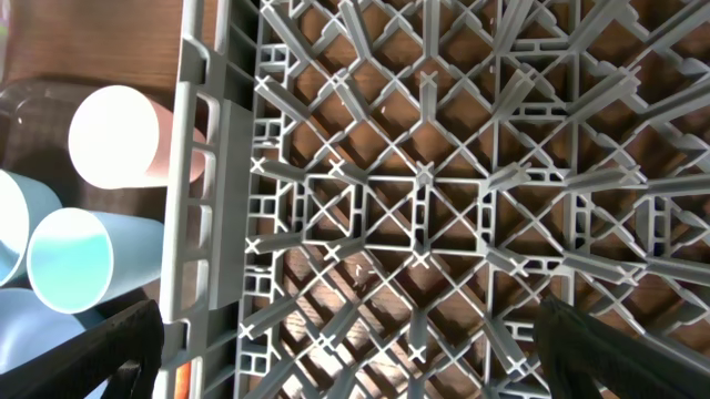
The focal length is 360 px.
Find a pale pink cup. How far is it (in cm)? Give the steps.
Position in the image: (122, 122)
Edge pixels: (115, 187), (124, 87)
Size in pixels = √((124 - 115)² + (187 - 87)²) = 100 px
Real size ≈ 7.4 cm
Depth = focal length × real size / size in pixels = 360 × 7.4 / 100 = 26.6 cm
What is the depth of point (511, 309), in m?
0.265
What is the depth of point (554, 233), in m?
0.267
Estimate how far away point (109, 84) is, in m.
0.371
